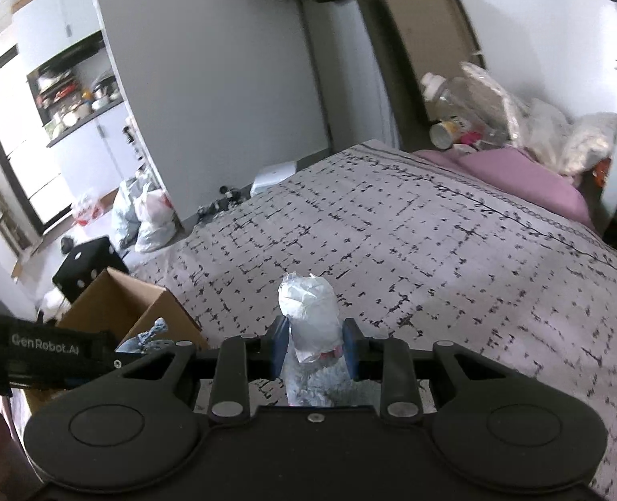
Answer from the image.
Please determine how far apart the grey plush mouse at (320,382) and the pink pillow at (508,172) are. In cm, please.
Roughly 43.6 centimeters in a straight line.
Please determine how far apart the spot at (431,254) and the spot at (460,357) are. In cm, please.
Roughly 25.4 centimeters in a straight line.
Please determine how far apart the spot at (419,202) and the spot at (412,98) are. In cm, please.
Roughly 32.1 centimeters in a straight line.
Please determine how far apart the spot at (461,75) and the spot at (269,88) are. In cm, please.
Roughly 90.6 centimeters in a straight line.
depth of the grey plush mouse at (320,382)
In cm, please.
The depth is 17.3 centimeters.
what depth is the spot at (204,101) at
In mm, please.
Approximately 1109 millimeters.
